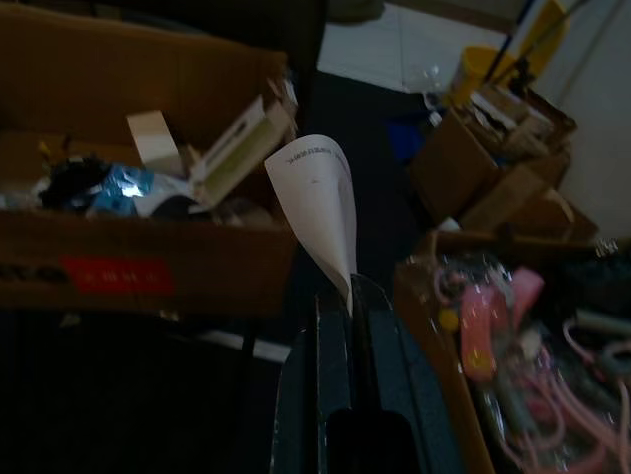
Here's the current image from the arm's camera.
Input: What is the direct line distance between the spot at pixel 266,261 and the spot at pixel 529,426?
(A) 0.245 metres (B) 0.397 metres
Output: (B) 0.397 metres
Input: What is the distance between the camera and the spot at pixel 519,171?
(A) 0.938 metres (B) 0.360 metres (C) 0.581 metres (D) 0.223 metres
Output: (A) 0.938 metres
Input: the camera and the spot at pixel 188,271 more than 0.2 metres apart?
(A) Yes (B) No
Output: (A) Yes
